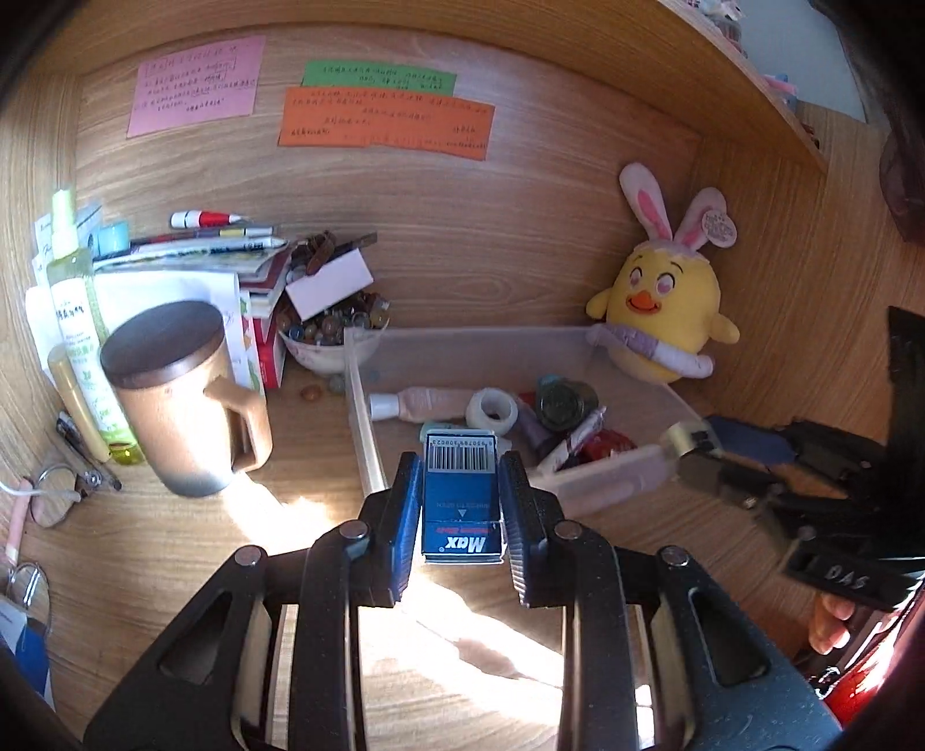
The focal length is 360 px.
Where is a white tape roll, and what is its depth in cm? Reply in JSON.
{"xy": [486, 402], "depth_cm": 29.0}
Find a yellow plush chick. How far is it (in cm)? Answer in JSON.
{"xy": [659, 308], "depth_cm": 35.4}
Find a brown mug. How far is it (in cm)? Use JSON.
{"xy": [200, 428], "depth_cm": 16.5}
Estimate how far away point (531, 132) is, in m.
0.314
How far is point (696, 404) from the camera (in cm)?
40.2
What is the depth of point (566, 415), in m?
0.269
